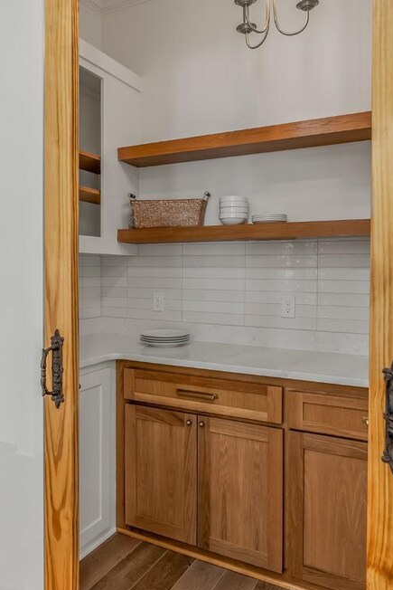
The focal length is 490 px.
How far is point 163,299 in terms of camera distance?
2.84 m

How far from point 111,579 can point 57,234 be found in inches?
61.5

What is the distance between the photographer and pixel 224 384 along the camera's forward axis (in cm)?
216

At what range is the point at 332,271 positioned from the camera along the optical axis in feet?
7.74

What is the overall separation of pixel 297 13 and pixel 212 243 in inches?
48.8

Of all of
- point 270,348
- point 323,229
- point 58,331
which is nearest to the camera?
point 58,331

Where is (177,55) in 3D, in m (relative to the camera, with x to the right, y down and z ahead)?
(-0.11, -1.37, 2.74)

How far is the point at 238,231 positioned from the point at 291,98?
0.76 metres

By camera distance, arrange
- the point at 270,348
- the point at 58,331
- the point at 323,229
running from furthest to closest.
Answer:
the point at 270,348 > the point at 323,229 > the point at 58,331

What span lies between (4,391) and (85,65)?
1.58 meters

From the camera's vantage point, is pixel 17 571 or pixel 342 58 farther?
pixel 342 58

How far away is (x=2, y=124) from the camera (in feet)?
5.05

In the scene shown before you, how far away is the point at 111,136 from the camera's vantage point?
2563 millimetres

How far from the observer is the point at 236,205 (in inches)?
94.5

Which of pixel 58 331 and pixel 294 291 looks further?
pixel 294 291

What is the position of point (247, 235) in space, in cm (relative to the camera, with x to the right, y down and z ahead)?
(24, -28, 229)

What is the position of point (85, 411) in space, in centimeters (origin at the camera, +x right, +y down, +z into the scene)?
(-50, 52, 222)

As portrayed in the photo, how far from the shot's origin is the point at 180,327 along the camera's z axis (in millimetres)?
2773

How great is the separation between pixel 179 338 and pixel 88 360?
1.74 ft

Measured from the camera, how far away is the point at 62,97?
1365mm

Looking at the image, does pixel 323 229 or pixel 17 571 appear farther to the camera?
pixel 323 229

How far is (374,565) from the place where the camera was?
3.50 feet

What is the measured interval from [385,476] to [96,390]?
1521mm
